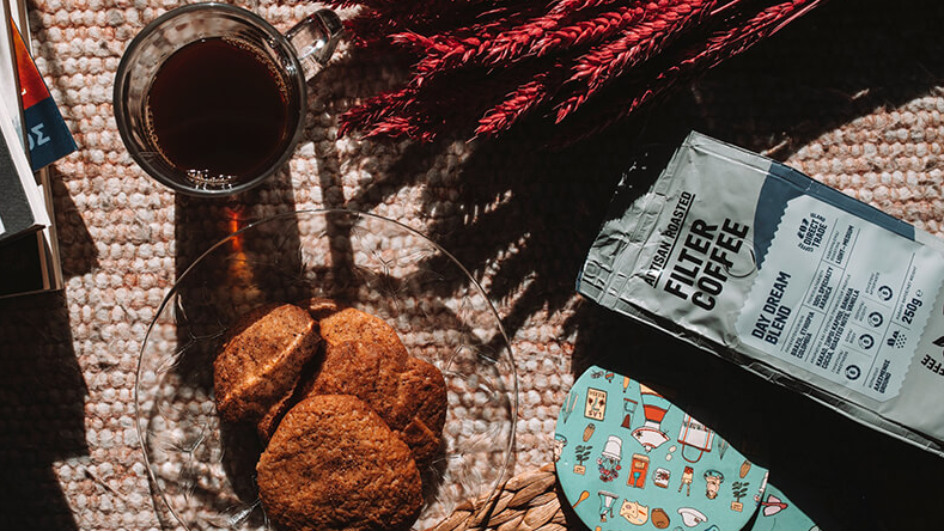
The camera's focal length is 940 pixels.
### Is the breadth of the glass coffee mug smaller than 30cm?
yes

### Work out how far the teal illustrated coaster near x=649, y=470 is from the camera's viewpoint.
46.2cm

